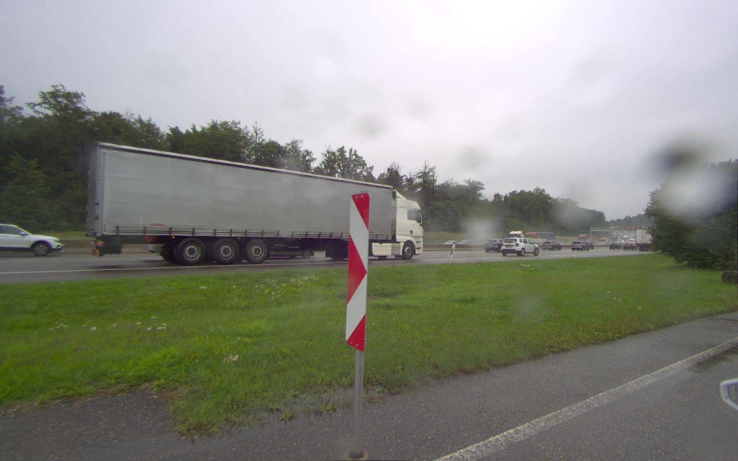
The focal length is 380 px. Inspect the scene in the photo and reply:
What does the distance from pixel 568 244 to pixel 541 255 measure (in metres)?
46.1

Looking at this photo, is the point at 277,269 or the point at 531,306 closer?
the point at 531,306

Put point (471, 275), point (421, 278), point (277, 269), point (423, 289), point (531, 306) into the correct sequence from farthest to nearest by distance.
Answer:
point (471, 275) → point (421, 278) → point (277, 269) → point (423, 289) → point (531, 306)

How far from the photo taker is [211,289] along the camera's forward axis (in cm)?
882

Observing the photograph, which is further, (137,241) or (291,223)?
(291,223)

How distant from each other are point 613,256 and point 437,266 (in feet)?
70.6

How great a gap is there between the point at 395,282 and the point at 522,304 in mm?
5080

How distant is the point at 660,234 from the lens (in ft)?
67.5

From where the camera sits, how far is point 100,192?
12367mm

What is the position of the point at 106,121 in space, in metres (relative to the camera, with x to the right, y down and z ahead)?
(-8.58, -3.48, 12.23)

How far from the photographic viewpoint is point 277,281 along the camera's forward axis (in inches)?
407

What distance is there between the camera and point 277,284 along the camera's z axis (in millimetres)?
9889

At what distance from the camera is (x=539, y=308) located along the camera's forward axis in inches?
266

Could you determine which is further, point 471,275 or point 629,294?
point 471,275

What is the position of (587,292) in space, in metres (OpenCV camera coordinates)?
(4.97, 1.31, 8.73)

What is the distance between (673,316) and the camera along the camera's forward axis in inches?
277

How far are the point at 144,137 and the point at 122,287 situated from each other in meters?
81.9

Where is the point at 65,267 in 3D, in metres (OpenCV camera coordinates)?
(-9.25, 0.99, 11.43)

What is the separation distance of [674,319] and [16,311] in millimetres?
11717

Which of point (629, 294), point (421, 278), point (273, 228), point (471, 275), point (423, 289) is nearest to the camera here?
point (629, 294)

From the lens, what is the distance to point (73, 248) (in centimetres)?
1352

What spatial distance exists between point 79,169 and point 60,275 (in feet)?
13.8

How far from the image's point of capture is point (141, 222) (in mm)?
13116
